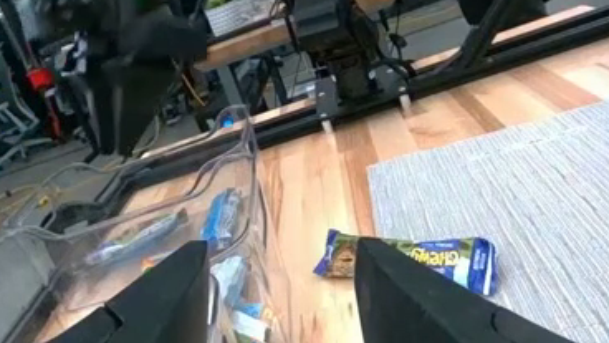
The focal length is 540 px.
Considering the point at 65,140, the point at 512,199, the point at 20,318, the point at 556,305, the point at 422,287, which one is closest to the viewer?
the point at 422,287

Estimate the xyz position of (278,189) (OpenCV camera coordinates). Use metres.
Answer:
(-0.031, 0.021, 0.612)

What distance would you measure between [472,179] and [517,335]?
0.440 m

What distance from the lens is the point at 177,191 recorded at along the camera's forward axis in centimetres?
72.4

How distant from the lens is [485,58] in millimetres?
739

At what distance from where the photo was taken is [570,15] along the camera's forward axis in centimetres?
79.1

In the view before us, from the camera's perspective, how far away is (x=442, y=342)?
72 mm

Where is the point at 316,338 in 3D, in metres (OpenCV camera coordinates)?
(0.007, 0.112, 0.361)

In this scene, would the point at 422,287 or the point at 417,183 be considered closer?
the point at 422,287

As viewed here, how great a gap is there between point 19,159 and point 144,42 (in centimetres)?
468.8

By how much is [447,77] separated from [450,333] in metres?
0.700

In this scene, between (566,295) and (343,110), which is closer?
(566,295)

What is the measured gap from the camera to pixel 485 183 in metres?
0.479

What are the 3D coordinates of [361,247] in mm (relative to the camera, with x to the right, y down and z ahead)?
(10, 14, 104)

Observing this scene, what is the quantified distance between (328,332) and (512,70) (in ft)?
1.610

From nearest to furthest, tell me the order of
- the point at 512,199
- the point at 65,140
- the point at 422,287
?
the point at 422,287
the point at 512,199
the point at 65,140

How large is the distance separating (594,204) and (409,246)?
13.3 centimetres

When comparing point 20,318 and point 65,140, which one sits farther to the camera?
point 65,140

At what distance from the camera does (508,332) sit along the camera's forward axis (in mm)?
70

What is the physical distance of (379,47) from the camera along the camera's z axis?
0.723 metres

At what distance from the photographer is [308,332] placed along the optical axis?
370mm

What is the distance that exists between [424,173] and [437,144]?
0.210 ft

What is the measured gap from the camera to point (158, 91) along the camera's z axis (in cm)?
42.0
